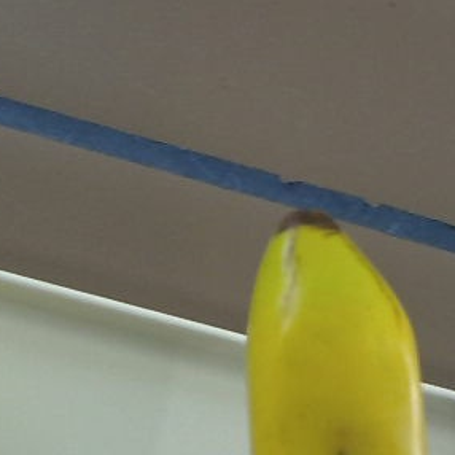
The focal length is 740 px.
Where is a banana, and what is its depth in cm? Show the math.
Location: (333, 361)
Edges: (249, 390), (419, 381)
Apparent size = sqrt((419 - 249)**2 + (390 - 381)**2) = 170 px
True size ~ 3.1 cm
Distance = focal length * true size / apparent size = 740 * 3.1 / 170 = 13.5 cm
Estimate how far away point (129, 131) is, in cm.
25.9
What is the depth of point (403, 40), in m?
0.276
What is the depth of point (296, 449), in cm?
12.9
